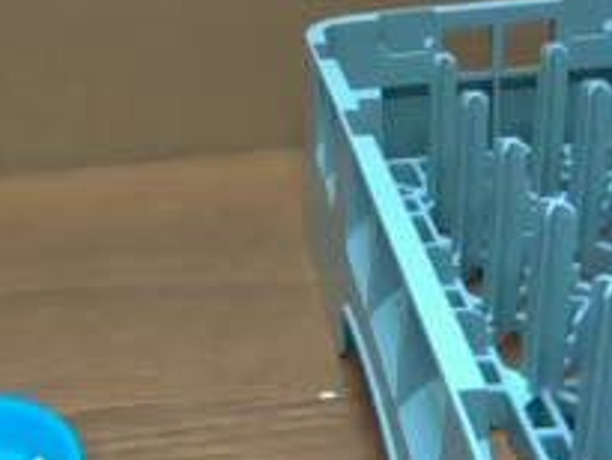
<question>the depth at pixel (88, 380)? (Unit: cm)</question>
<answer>Around 41.6 cm</answer>
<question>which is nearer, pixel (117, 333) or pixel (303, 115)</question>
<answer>Pixel (117, 333)</answer>
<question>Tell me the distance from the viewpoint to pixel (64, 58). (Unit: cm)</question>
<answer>Around 58.2 cm</answer>
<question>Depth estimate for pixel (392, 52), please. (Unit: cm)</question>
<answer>Around 53.1 cm</answer>
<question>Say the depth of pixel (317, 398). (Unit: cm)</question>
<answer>Around 40.4 cm</answer>
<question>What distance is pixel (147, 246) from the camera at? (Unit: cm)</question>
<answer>Around 51.9 cm</answer>
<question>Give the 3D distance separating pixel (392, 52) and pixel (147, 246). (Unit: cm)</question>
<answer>Around 16.7 cm</answer>
